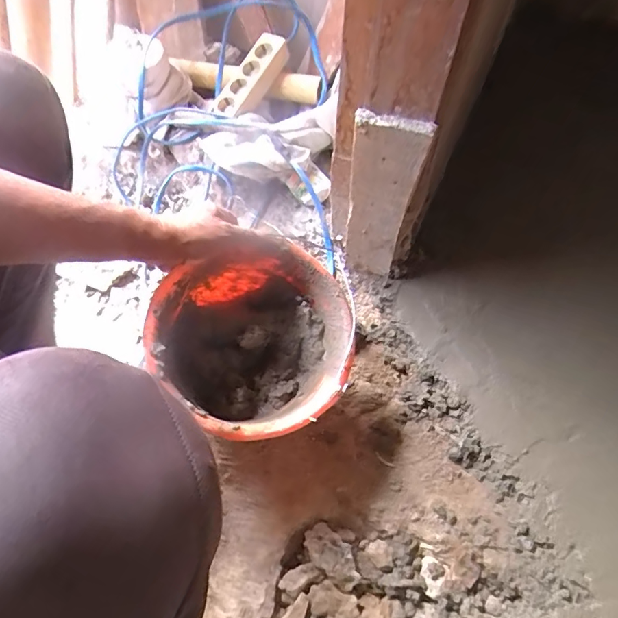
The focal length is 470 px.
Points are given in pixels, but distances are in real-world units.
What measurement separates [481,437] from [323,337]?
0.821 feet

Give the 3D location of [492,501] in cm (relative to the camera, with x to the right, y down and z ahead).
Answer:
(23.2, 24.3, 58.9)

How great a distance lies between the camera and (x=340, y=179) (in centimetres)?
66.8

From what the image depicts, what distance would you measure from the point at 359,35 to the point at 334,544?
0.59m

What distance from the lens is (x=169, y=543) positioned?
161 mm

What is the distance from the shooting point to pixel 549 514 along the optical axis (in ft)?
1.86

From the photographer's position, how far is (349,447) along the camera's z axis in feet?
2.07

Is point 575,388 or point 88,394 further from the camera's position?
point 575,388

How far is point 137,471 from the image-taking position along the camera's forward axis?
0.16 meters

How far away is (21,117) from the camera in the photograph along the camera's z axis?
45.6 centimetres

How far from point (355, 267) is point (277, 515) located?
1.311 ft

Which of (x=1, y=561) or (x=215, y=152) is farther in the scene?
(x=215, y=152)

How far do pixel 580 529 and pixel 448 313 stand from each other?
320mm

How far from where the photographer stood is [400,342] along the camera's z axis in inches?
28.09

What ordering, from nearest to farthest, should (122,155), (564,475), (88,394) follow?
(88,394), (564,475), (122,155)

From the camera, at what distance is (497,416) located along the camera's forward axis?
0.64 meters

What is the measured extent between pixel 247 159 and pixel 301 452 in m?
0.49

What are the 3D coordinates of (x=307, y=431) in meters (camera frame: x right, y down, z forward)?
(-0.002, 0.170, 0.642)

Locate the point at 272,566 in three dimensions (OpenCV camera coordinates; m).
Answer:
(-0.044, 0.311, 0.560)

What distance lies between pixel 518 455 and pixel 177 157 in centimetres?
78.4

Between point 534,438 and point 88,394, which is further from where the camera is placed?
point 534,438

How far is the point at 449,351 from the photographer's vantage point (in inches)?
27.13

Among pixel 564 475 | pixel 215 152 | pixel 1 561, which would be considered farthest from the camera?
pixel 215 152
